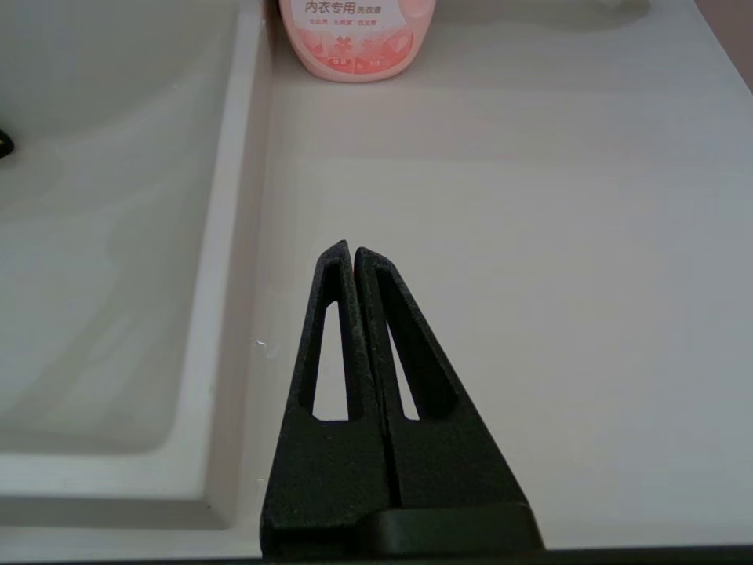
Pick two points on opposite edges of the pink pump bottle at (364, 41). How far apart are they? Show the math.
Actual span ≈ 9.6 cm
Opposite edges: (290, 41), (423, 41)
Span in pixels = 423 − 290 = 133 px
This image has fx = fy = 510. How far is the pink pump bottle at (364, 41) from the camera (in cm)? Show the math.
Depth = focal length × actual span ÷ span in pixels = 510 × 9.6 ÷ 133 = 36.8 cm
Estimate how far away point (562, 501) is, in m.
0.239
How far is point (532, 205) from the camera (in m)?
0.326
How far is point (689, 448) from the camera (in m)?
0.250
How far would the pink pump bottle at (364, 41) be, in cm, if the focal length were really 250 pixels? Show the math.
Depth = focal length × actual span ÷ span in pixels = 250 × 9.6 ÷ 133 = 18.0 cm
